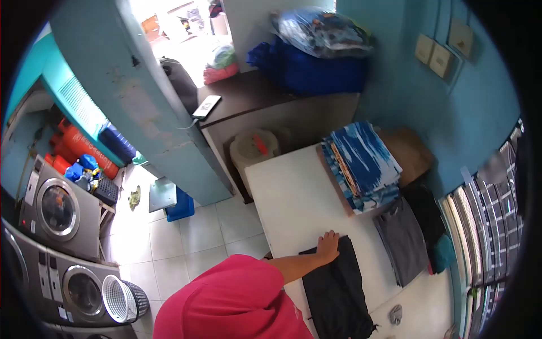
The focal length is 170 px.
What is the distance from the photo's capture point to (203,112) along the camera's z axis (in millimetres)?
674

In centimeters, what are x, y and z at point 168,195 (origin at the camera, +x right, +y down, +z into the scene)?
(-75.6, 14.6, 122.7)

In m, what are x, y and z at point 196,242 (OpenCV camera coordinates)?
(-0.581, 0.557, 1.334)

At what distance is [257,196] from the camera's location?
69.8 centimetres

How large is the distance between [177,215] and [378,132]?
5.517 ft

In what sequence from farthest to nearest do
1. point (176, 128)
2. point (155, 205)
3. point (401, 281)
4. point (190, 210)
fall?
1. point (190, 210)
2. point (155, 205)
3. point (176, 128)
4. point (401, 281)

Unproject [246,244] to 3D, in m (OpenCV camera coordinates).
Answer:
(-0.149, 0.563, 1.365)

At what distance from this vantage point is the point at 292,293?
52.4 cm

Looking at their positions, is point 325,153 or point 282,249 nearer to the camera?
point 282,249

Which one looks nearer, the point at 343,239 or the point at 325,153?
the point at 343,239

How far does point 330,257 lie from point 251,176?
454 millimetres

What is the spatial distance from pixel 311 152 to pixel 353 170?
0.256 meters

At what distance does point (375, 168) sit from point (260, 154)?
70.7cm

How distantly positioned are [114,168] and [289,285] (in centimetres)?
241.3

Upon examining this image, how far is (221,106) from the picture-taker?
0.697m

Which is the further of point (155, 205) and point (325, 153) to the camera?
point (155, 205)

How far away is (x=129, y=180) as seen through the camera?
1.815 metres

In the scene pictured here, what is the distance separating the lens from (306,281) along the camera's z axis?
0.534 meters

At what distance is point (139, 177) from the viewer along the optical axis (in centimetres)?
178.1

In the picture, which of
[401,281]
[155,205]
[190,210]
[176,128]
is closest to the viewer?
[401,281]

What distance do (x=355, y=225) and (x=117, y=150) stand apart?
94.56 inches

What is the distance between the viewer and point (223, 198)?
1.461 m

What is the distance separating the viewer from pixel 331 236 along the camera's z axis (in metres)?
0.543
